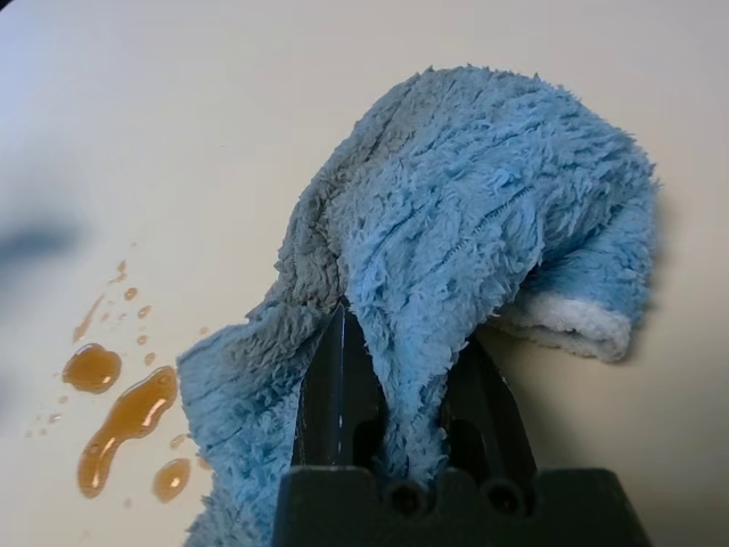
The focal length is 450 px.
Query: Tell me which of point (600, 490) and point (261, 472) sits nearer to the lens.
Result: Point (600, 490)
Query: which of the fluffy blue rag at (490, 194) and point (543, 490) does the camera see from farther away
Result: The fluffy blue rag at (490, 194)
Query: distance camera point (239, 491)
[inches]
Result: About 3.9 inches
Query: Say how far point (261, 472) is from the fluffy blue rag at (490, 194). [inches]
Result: About 3.0 inches
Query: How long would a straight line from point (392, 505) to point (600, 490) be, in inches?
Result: About 1.1 inches
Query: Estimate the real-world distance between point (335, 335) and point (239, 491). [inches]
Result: About 1.6 inches
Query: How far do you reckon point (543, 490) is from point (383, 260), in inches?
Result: About 1.9 inches
